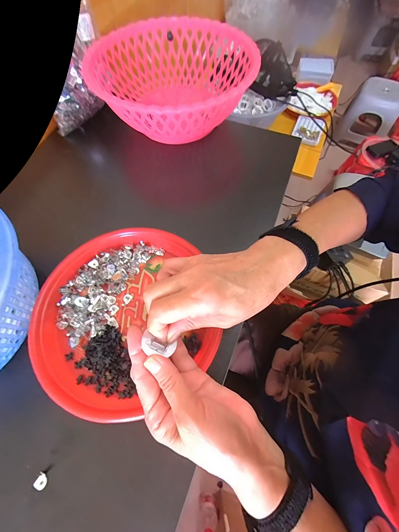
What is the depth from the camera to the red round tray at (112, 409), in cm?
29.3
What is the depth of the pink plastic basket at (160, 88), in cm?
43.1
